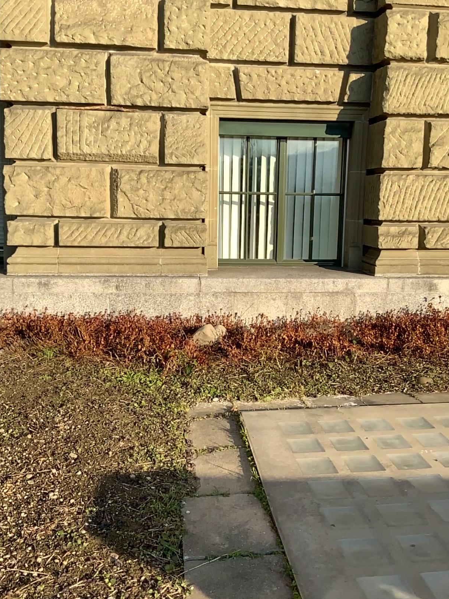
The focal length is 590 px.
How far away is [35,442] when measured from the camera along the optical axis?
10.8ft

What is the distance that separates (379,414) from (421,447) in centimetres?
57

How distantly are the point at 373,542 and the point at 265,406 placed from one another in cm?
168

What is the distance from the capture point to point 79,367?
15.1ft

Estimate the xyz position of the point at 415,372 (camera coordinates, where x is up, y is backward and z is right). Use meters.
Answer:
(-0.57, -4.55, 1.48)

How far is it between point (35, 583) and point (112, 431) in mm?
1372

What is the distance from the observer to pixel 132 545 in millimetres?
2406

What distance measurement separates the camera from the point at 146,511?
105 inches

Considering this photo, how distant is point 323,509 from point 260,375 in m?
1.93

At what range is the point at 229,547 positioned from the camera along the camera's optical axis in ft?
7.90

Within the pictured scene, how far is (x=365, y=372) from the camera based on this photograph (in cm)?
458

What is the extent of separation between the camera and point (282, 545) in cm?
241

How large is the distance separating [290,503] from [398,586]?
67cm

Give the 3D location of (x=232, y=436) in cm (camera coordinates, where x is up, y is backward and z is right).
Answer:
(-81, -353, 5)

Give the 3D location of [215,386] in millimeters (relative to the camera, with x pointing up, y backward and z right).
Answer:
(-646, -4385, -65)

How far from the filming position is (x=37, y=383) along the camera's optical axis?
13.8ft

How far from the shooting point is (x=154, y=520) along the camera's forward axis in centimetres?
260
